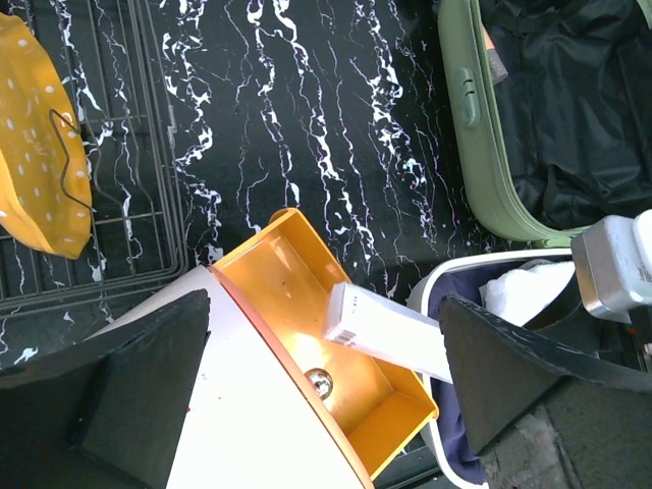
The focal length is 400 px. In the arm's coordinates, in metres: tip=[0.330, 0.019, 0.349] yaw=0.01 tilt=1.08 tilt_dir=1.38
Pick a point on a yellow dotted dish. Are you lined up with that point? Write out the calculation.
Yellow dotted dish: at (46, 219)
Where the gripper would land if lowered vertically: (225, 311)
Offset right in the image ≈ -0.163 m
Offset up in the image ≈ 0.073 m
Image right, in the arm's axes = (cos(yaw), sin(yaw)) = (cos(0.01), sin(0.01)) = (1.000, 0.010)
Image up, in the arm's axes = (-sin(yaw), cos(yaw)) = (-0.010, 1.000)
Move = offset right × image right + offset up × image up = -0.163 × (1.000, 0.010) + 0.073 × (-0.010, 1.000) = (-0.164, 0.071) m
Goal = tip + move = (0.330, 0.019) + (-0.164, 0.071) = (0.166, 0.090) m
Length of the move = √((-0.164)² + 0.071²) = 0.179 m
Lined up (within 0.02 m)? 0.179 ≥ 0.02, so no
